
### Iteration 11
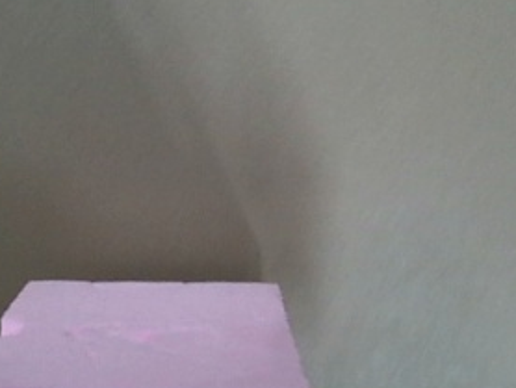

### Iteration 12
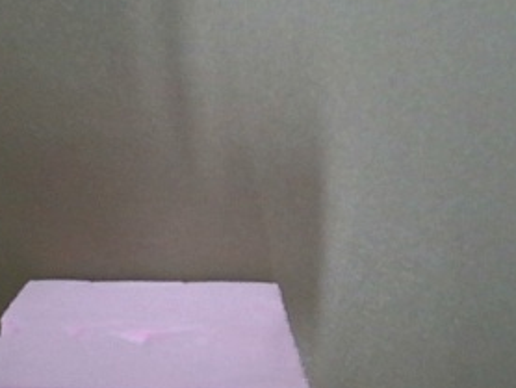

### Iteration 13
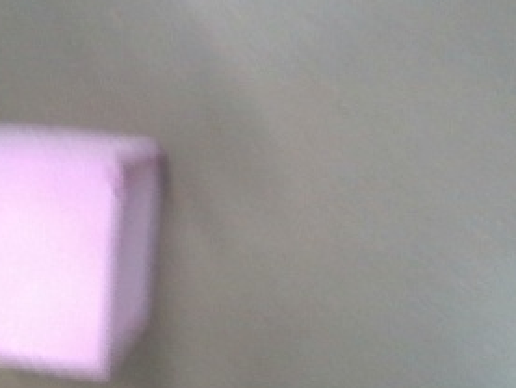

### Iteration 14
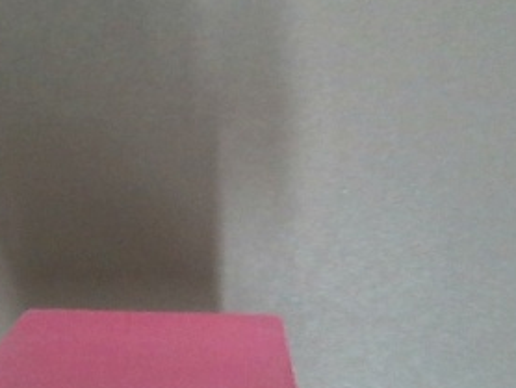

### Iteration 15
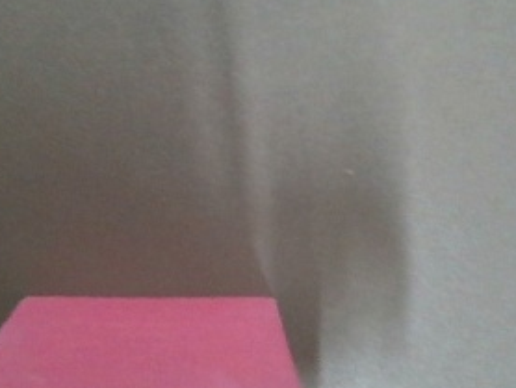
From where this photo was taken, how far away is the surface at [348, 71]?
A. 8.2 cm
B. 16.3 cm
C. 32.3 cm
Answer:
B
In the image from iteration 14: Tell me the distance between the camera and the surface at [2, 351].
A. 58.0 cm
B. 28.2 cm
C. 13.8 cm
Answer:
C
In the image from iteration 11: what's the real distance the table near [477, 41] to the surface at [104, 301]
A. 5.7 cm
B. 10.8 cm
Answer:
B
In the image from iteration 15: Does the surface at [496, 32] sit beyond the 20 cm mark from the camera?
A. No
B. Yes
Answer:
A
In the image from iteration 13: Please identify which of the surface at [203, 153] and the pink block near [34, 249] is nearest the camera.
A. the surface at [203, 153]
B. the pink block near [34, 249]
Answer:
B
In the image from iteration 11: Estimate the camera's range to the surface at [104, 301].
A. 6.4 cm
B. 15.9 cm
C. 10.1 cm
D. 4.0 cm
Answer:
B
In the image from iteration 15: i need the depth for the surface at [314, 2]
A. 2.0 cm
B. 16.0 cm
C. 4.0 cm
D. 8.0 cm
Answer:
B
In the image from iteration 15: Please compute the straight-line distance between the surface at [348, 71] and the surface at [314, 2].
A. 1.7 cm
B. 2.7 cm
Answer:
A
